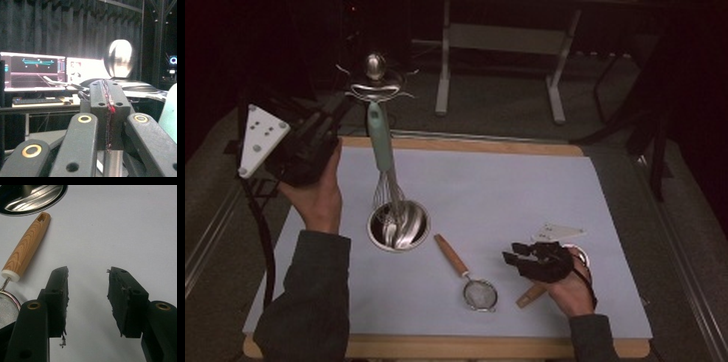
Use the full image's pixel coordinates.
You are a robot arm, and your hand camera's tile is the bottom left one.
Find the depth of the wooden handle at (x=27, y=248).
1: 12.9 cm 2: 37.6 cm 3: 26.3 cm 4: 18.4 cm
4
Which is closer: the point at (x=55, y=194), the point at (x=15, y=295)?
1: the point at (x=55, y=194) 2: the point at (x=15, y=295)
2
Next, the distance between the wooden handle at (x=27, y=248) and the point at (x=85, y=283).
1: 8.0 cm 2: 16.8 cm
1
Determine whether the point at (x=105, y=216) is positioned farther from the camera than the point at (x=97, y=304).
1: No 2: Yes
2
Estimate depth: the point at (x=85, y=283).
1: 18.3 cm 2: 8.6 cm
1
